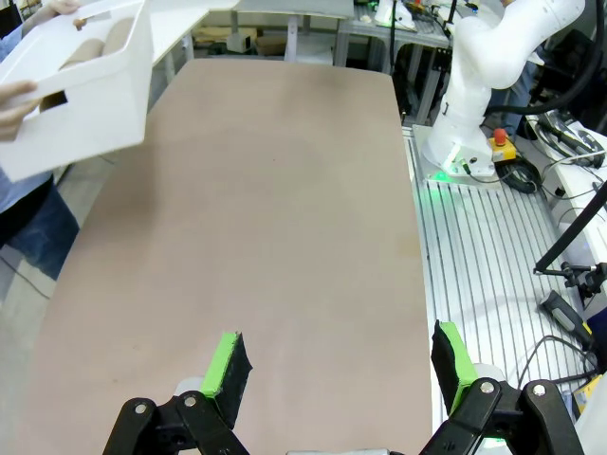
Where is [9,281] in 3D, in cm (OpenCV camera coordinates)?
(-161.0, 25.9, 136.3)

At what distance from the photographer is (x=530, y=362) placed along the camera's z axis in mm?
564

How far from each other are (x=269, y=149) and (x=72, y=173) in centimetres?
185.1

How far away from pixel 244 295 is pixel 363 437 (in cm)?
25.7

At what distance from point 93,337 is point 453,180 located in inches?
34.87

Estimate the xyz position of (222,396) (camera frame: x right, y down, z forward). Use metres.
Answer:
(-0.026, 0.053, 0.101)

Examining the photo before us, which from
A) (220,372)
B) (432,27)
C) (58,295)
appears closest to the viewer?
(220,372)

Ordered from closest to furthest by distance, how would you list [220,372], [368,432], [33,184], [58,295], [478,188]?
[220,372], [368,432], [58,295], [33,184], [478,188]

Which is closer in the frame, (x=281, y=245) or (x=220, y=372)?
(x=220, y=372)

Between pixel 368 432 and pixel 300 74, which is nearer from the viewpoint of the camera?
pixel 368 432

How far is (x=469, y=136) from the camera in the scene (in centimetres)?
81.2

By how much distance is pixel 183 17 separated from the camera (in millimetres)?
1236

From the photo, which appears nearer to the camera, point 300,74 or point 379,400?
point 379,400

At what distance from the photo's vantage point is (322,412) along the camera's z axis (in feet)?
1.285

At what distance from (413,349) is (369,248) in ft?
0.577

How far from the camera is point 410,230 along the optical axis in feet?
1.882

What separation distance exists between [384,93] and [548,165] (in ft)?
1.857

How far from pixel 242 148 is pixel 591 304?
918 mm

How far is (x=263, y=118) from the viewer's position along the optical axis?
2.421ft

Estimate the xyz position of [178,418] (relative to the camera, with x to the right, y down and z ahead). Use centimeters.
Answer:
(-3.8, 5.7, 9.0)

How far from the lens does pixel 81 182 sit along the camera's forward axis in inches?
70.69

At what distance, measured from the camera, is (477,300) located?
652 mm

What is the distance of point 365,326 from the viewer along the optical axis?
46.7 cm
